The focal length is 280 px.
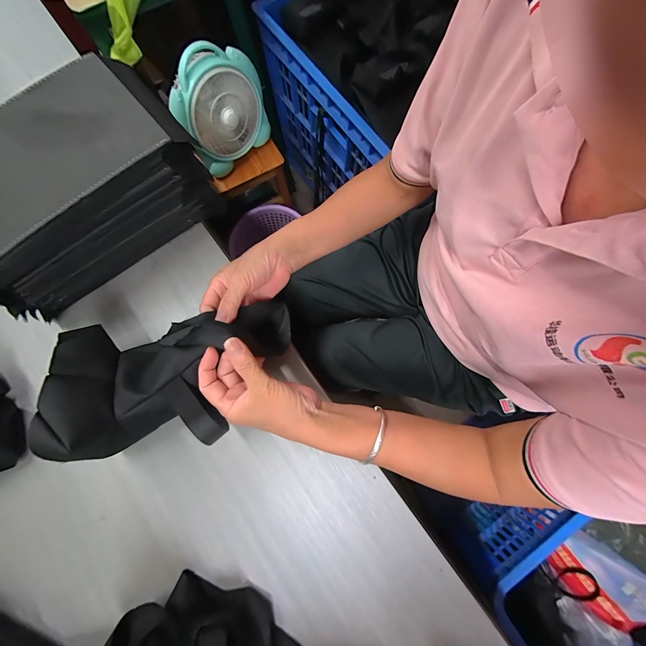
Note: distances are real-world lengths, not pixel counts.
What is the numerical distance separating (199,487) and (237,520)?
6.4 centimetres

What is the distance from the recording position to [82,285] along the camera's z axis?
0.372 m

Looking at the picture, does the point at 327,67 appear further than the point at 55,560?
Yes

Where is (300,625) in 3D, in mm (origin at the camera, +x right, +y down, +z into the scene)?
(-26, 362, 333)

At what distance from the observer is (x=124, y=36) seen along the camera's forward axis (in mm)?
543

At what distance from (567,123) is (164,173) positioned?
0.360m

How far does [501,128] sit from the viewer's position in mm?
208

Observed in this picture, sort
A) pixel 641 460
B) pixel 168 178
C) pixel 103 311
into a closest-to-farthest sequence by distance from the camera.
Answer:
pixel 641 460
pixel 168 178
pixel 103 311

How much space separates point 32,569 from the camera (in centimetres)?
34.6

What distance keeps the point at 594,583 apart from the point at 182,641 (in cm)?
80.8

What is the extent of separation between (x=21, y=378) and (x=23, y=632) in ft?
1.002

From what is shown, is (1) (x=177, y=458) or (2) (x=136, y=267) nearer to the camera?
(1) (x=177, y=458)

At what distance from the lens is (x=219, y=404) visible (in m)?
0.291

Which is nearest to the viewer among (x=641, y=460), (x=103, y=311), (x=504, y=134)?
(x=641, y=460)

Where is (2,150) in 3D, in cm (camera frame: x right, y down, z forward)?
(-32.7, -17.6, 28.5)

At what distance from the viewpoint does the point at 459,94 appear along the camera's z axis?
0.766 feet

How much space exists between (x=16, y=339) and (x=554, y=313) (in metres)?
0.657

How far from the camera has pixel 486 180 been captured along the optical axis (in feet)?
0.772

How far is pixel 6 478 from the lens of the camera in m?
0.364

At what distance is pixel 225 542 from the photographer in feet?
1.157

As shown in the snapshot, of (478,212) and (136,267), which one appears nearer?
(478,212)

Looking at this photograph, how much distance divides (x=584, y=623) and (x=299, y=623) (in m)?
0.754

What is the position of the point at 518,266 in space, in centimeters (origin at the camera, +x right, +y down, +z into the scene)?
(16.6, -4.8, 23.6)
